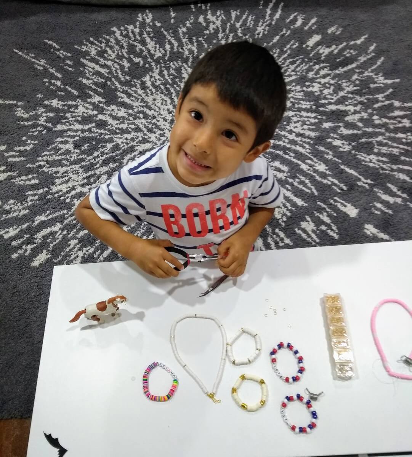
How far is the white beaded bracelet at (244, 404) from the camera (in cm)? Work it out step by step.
Edges: (250, 375), (250, 412)
Physical size: about 5.4 cm
Size in pixels = 412 - 375 = 37 px
Focal length: about 380 px
Distance = focal length * physical size / size in pixels = 380 * 5.4 / 37 = 55.5 cm
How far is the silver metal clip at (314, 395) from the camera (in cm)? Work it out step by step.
Edges: (304, 390), (323, 394)
Physical size: about 2.9 cm
Size in pixels = sqrt((323 - 304)^2 + (394 - 390)^2) = 19 px
Distance = focal length * physical size / size in pixels = 380 * 2.9 / 19 = 58.0 cm
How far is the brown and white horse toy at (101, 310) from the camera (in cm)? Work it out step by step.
Edges: (69, 321), (126, 301)
Physical size: about 9.4 cm
Size in pixels = sqrt((126 - 69)^2 + (321 - 301)^2) = 60 px
Distance = focal length * physical size / size in pixels = 380 * 9.4 / 60 = 59.5 cm
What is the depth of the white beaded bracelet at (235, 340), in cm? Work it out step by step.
Edges: (243, 328), (243, 365)
Physical size: about 5.8 cm
Size in pixels = 365 - 328 = 37 px
Distance = focal length * physical size / size in pixels = 380 * 5.8 / 37 = 59.6 cm
